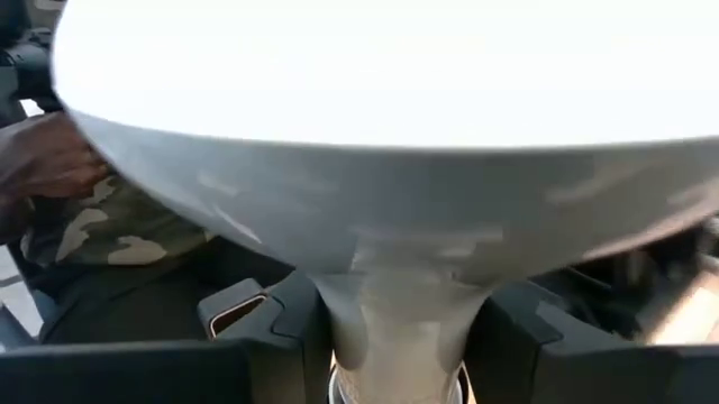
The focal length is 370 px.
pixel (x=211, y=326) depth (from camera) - 0.27 m.
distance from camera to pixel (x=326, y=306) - 0.07 m.
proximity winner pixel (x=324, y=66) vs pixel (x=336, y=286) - Pixel (x=324, y=66).
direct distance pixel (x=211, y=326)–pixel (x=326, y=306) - 0.23 m.
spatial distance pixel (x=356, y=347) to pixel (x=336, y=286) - 0.02 m.
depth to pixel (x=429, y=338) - 0.07 m.
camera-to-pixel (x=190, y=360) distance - 0.03 m.
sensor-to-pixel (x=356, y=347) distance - 0.07 m.
